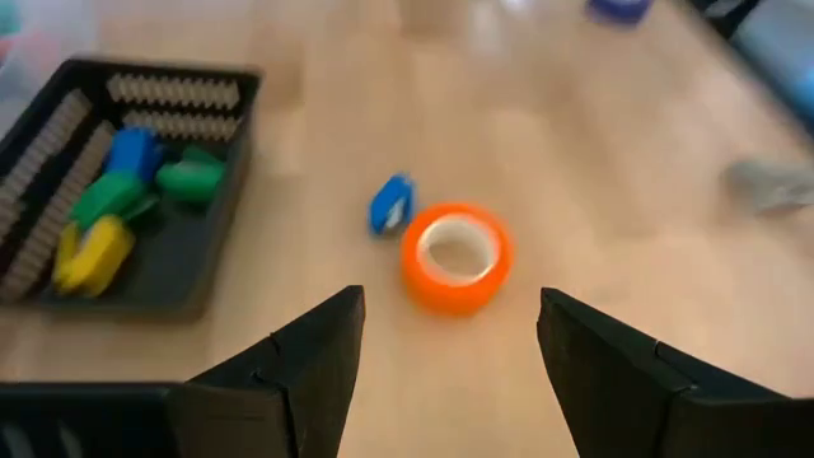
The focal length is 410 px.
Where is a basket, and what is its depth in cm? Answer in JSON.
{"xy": [103, 96], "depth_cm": 25.4}
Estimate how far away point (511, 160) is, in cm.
30.9
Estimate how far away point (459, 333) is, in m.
0.23
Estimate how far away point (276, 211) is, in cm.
26.3
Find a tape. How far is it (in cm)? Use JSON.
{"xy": [453, 293], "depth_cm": 22.0}
